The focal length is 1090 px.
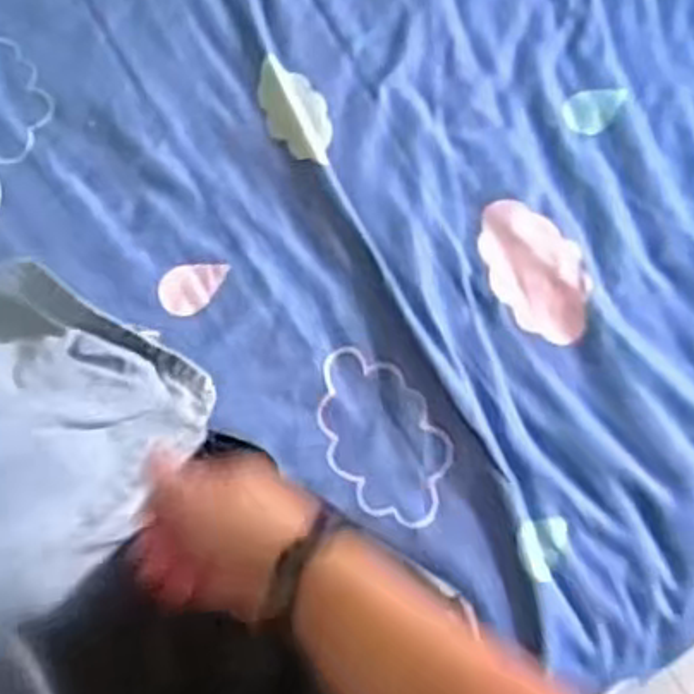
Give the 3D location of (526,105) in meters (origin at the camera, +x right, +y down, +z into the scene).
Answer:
(0.164, -0.226, 1.033)

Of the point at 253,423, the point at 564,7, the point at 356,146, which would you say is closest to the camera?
the point at 253,423

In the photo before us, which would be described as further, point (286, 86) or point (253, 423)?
point (286, 86)

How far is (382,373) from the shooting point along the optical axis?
0.91m

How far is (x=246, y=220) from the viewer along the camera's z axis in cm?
93.2

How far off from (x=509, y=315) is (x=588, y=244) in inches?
4.22

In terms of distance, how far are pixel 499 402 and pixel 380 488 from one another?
122 millimetres

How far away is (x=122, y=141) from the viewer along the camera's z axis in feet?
3.03

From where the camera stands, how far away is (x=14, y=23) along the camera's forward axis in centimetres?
95.2

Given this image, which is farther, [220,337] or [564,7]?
[564,7]

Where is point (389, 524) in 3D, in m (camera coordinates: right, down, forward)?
(0.029, 0.135, 0.876)

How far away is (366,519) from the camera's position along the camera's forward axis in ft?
2.87

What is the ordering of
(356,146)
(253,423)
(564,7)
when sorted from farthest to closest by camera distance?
(564,7) → (356,146) → (253,423)

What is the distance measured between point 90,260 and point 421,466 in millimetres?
313

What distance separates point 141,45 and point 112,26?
34 mm

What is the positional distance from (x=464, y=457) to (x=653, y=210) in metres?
0.30

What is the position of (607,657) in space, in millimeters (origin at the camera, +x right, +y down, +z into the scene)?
(193, 233, 903)

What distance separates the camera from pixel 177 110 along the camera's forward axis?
945 mm

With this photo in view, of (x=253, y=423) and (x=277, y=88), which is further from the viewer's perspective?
(x=277, y=88)

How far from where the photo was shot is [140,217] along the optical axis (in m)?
0.91

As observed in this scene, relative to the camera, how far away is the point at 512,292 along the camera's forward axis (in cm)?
96.4

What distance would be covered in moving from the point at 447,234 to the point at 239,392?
0.23 meters

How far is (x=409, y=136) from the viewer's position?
98.6 cm
